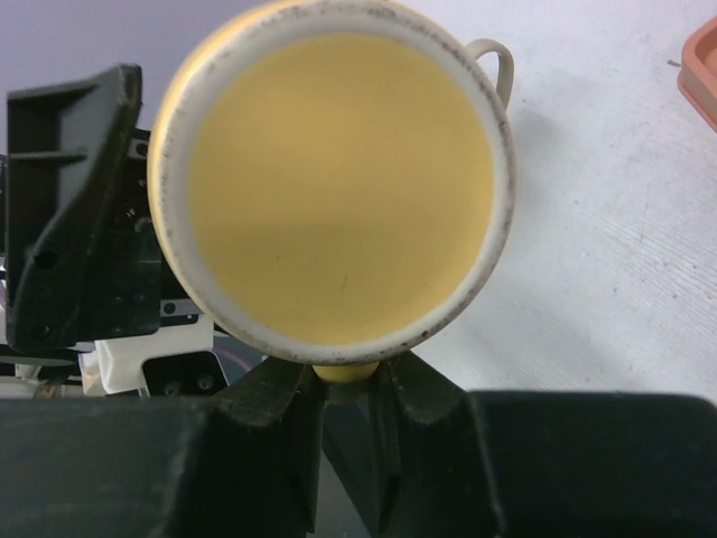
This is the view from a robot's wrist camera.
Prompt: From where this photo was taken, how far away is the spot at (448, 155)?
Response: Approx. 8 centimeters.

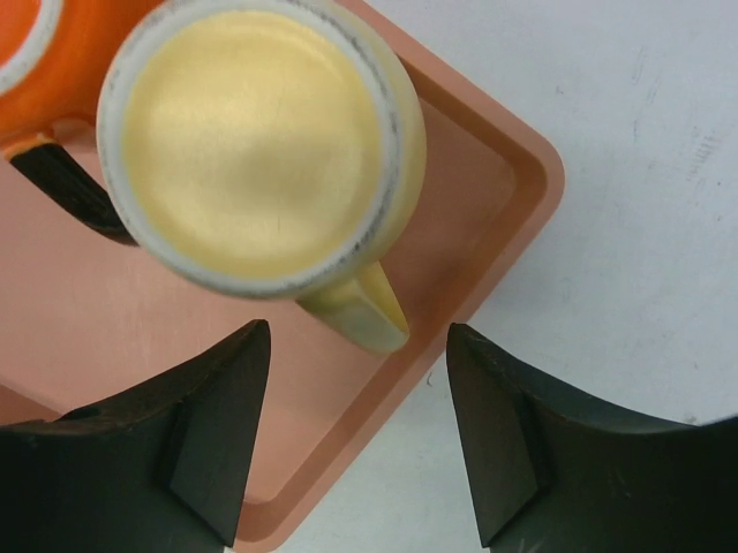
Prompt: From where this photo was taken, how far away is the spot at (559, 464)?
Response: Approx. 7 centimeters.

